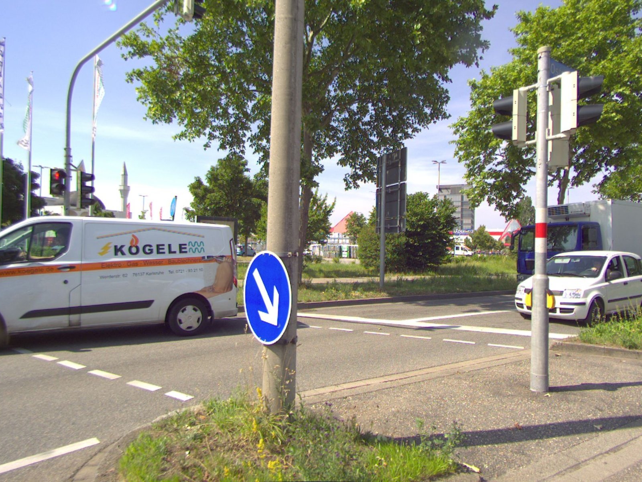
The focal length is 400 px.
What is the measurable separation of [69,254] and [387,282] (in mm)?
10871

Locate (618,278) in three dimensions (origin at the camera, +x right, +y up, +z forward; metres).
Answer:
(6.49, -0.79, 8.74)

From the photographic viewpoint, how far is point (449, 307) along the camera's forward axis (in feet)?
32.5

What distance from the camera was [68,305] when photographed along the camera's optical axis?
581 centimetres

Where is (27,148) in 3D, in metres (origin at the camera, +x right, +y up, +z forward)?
(-18.91, 5.71, 25.19)

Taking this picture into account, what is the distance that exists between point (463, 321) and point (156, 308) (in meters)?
5.70

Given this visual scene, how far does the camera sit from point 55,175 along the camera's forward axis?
8569 millimetres

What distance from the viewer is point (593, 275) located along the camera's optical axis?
27.3 feet

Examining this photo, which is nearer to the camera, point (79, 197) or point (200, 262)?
point (200, 262)

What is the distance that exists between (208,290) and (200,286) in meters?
0.38

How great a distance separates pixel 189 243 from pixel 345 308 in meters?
4.22

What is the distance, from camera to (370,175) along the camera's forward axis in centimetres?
1739

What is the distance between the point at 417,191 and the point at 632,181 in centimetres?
1441

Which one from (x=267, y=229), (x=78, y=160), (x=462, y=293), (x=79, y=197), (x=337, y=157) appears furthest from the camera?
(x=267, y=229)

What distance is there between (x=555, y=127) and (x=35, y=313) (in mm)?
7033

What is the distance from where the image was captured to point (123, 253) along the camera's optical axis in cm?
630

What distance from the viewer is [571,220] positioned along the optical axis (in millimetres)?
13453

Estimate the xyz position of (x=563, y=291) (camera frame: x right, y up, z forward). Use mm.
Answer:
(4977, -992, 8174)

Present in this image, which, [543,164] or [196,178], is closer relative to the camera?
[543,164]

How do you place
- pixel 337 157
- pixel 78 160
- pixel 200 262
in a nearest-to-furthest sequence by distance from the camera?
pixel 200 262 < pixel 78 160 < pixel 337 157

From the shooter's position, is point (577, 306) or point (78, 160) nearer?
point (577, 306)

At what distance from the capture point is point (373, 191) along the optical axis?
621 inches

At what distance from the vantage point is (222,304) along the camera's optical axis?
23.5 ft
